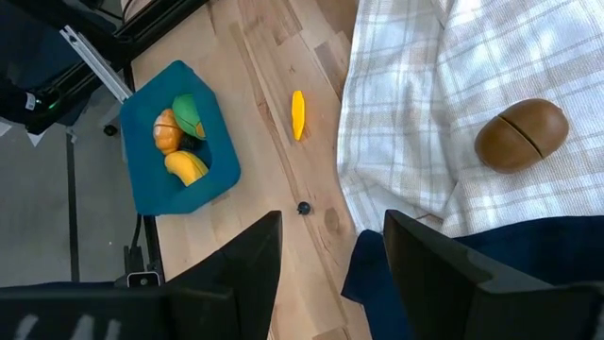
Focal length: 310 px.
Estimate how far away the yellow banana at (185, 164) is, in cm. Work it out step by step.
Real size ~ 3.4 cm
Edge pixels: (176, 174), (194, 156)
Apparent size = sqrt((194 - 176)**2 + (174 - 156)**2) = 25 px
Distance from the camera = focal length * real size / apparent size = 310 * 3.4 / 25 = 42.2 cm
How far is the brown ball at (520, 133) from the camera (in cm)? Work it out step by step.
Real size ~ 4.7 cm
Edge pixels: (506, 110), (536, 161)
Apparent size = sqrt((536 - 506)**2 + (161 - 110)**2) = 59 px
Distance from the camera = focal length * real size / apparent size = 310 * 4.7 / 59 = 24.7 cm
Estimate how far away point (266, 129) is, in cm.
40.8
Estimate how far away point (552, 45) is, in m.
0.27
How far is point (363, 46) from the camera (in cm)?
37.7
